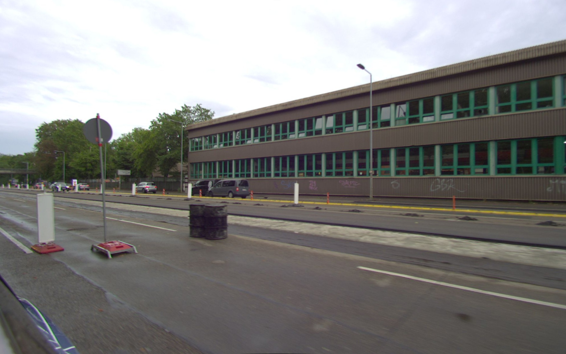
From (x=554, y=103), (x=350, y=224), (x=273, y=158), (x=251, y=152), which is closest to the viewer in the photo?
(x=350, y=224)

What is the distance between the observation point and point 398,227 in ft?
29.7

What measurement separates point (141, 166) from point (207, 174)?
14.6m

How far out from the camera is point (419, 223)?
31.2 ft

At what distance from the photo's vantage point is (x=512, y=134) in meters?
20.5

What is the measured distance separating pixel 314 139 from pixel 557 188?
762 inches

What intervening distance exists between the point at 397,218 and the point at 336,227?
2.55 metres

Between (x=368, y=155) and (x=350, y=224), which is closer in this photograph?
(x=350, y=224)

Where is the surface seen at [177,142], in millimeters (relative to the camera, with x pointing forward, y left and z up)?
(46859, 16111, 5147)

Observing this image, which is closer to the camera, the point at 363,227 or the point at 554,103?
the point at 363,227

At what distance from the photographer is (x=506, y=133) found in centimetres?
2074

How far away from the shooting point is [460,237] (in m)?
7.50

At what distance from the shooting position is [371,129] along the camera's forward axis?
27430 mm

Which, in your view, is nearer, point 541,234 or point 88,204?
point 541,234

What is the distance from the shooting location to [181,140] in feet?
157

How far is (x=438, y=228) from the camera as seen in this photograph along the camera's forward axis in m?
8.55

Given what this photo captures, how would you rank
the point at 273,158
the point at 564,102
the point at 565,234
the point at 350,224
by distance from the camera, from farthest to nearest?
the point at 273,158 > the point at 564,102 > the point at 350,224 > the point at 565,234

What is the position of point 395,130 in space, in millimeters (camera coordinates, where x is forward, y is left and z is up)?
(25813, -10281, 3849)

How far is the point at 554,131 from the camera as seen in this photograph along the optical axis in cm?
1912

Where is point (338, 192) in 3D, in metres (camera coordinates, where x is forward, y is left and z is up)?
(29.44, -6.00, -1.57)

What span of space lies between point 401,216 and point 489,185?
48.3 feet

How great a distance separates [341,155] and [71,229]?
30300mm

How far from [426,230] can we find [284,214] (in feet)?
19.6
